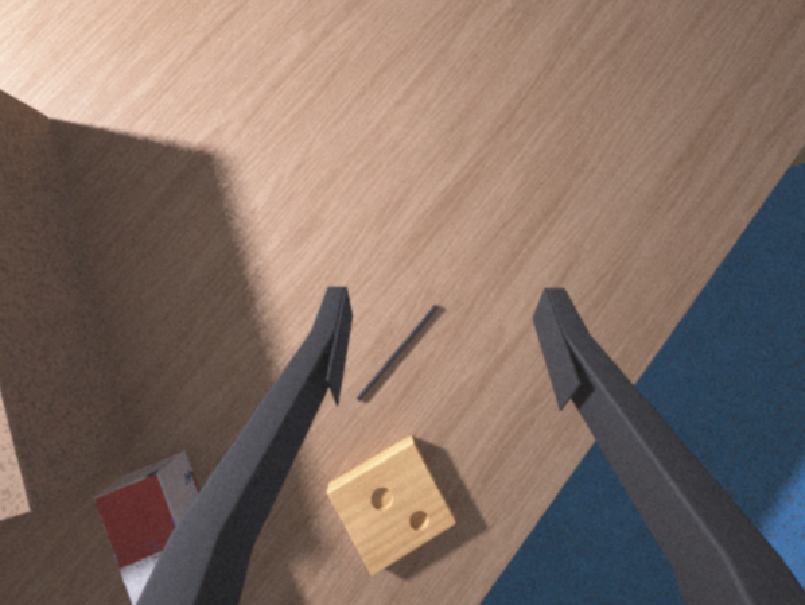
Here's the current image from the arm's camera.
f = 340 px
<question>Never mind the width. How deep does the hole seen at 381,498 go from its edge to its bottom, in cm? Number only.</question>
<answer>0.4</answer>
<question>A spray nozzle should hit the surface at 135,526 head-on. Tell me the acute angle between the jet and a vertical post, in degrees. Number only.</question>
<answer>0</answer>
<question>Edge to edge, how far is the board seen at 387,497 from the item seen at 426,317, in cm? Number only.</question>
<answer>3.6</answer>
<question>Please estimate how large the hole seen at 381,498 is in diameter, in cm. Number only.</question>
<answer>1.4</answer>
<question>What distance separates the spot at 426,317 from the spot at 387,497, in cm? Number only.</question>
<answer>11.5</answer>
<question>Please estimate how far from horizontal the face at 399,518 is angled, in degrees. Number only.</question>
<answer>0</answer>
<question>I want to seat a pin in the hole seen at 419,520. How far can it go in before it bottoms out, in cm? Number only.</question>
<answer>0.5</answer>
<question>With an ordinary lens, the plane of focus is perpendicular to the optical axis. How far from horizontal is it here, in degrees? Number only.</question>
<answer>6</answer>
